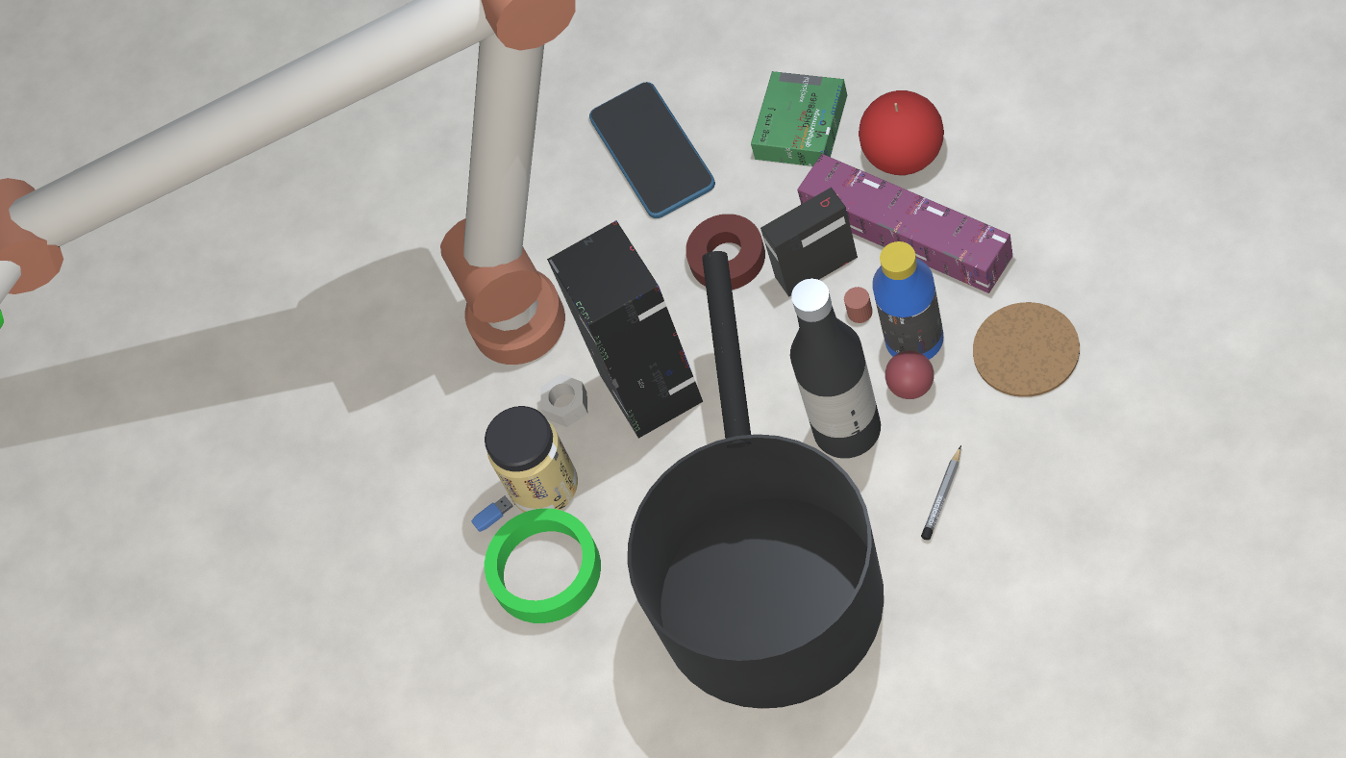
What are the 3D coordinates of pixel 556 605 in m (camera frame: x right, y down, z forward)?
(-0.100, 0.193, 2.002)

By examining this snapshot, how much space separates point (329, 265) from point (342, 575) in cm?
33.0

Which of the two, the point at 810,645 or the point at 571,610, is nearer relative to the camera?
the point at 810,645

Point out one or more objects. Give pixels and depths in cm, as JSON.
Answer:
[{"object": "plug", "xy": [491, 514], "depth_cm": 207.3}, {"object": "ball", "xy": [909, 374], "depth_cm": 202.4}]

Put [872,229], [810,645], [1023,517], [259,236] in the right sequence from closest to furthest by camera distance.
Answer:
[810,645] → [1023,517] → [872,229] → [259,236]

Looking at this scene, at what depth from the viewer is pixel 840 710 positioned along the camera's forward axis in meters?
1.933

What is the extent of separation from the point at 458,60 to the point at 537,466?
0.526 m

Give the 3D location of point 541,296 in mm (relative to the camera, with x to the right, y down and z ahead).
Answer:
(-120, -75, 2141)

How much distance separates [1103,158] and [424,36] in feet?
2.191

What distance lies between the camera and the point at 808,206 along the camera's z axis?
2070mm

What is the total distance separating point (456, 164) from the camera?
227.5cm

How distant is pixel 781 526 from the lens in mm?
2019

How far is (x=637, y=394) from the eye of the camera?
2.034 meters

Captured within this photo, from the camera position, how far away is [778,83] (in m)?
2.213

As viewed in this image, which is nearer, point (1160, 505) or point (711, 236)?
point (1160, 505)

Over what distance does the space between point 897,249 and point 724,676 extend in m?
0.387

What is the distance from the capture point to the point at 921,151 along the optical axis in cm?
212.0

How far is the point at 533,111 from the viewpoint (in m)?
1.908
